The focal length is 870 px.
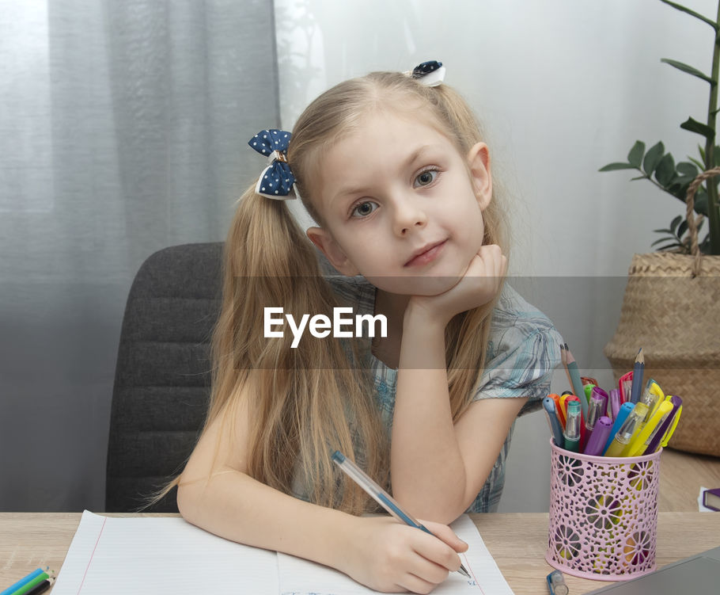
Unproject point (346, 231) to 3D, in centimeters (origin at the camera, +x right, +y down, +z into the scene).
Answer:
(-1, -7, 89)

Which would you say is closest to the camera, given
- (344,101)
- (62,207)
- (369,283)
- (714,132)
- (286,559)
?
(286,559)

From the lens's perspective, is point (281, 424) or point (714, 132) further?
point (714, 132)

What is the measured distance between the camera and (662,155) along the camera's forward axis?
1.49m

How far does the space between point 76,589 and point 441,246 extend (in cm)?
45

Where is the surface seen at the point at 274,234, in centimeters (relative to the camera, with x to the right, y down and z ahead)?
(-9, -7, 98)

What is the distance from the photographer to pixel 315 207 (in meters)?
0.96

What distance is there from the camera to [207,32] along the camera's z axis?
1.62m

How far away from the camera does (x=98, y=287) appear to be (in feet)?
5.47

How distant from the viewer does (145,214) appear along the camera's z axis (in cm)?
164

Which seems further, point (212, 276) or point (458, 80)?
point (458, 80)

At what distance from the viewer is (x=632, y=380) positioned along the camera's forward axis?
0.71 m

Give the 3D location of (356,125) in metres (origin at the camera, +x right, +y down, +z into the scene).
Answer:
(0.00, -0.17, 0.88)

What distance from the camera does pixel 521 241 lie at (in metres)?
1.69

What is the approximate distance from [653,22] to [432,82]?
3.06ft

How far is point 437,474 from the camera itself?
82 centimetres

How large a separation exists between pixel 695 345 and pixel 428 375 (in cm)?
60

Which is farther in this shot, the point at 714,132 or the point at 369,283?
the point at 714,132

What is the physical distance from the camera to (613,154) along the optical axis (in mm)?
1745

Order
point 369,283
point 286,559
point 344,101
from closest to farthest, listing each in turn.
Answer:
1. point 286,559
2. point 344,101
3. point 369,283

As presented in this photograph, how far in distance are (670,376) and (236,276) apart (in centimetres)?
70

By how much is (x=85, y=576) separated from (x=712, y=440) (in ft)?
3.15

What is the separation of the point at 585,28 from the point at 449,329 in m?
0.96
